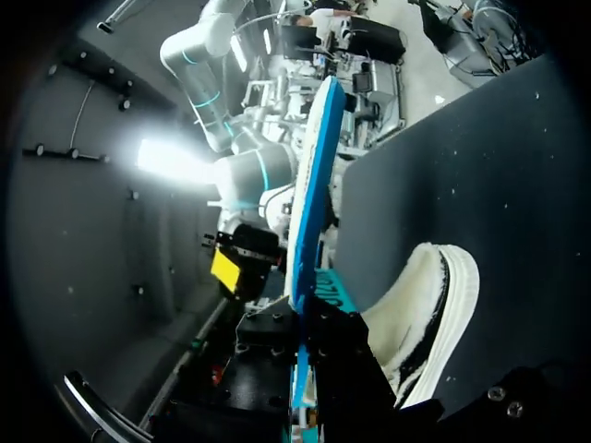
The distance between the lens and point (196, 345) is 2.64m.
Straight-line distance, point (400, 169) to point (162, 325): 3.67m.
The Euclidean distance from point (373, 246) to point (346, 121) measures 2.98m.
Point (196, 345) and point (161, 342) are 0.77m apart.
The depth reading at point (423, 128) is 0.21m.
